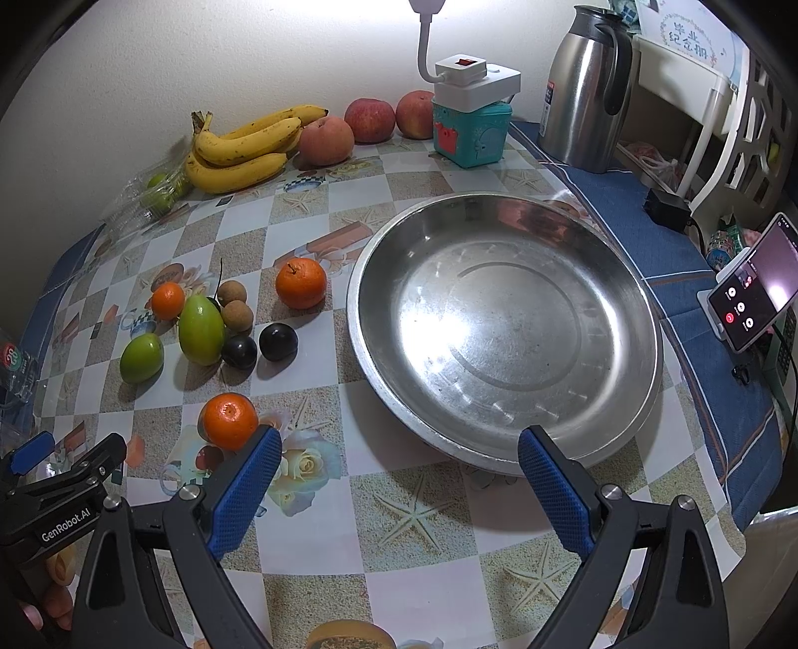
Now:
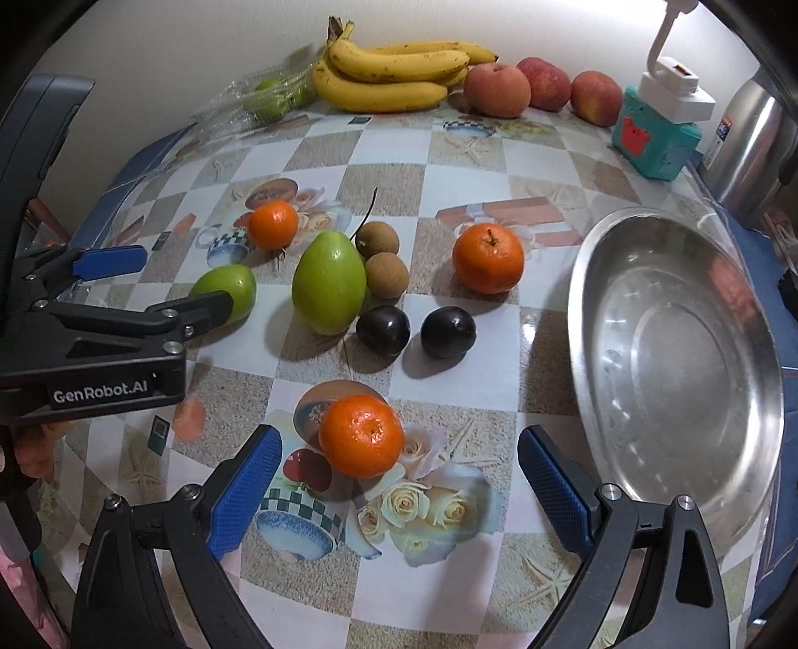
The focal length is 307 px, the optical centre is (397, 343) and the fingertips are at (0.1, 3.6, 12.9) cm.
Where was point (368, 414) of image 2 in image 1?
[228, 403]
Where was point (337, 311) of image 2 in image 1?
[206, 347]
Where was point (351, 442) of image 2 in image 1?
[218, 423]
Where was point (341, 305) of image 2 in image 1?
[208, 342]
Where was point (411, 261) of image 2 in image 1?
[257, 302]
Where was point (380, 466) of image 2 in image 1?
[240, 434]
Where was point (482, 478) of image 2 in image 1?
[320, 436]
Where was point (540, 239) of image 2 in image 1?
[350, 256]
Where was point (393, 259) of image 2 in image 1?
[237, 304]
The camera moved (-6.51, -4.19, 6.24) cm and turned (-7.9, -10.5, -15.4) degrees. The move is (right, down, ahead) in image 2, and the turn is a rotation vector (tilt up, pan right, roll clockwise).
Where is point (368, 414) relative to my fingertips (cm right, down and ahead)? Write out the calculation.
Same point in image 1: (228, 403)
Lens distortion: significant, but it mostly cancels in the depth
Without the rotation = (228, 403) rotated by (7.9, 10.5, 15.4) degrees = (292, 322)
Parallax in y = 322 - 414 = -92 px
Pixels from centre = 322 - 343 = -21 px
Depth = (focal length * move down - pixels from centre * move ahead) / parallax = (307 * (-4.19) - (-21) * 6.24) / (-92) = (-1286.33 - (-131.04)) / (-92) = -1155.29 / (-92) = 12.6 cm
Right of the camera = (x - centre x) * depth / focal length = (368 - 397) * 12.6 / 307 = -1.2 cm
Down from the camera = (y - centre y) * depth / focal length = (414 - 343) * 12.6 / 307 = 2.9 cm
From the fingertips = (right, down, depth) - fingertips = (-1.2, 2.9, 12.6) - (0.1, 3.6, 12.9) = (-1.3, -0.7, -0.3) cm
Would closing now pinch that exact spot? yes
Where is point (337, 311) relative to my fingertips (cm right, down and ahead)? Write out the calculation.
Same point in image 1: (206, 347)
Lens distortion: too large to triangulate
Estimated depth ~ 14.5 cm
Right of the camera = (x - centre x) * depth / focal length = (337 - 397) * 14.5 / 307 = -2.8 cm
Down from the camera = (y - centre y) * depth / focal length = (311 - 343) * 14.5 / 307 = -1.5 cm
From the fingertips = (right, down, depth) - fingertips = (-2.8, -1.5, 14.5) - (0.1, 3.6, 12.9) = (-2.9, -5.1, 1.6) cm
Would closing now pinch that exact spot? no
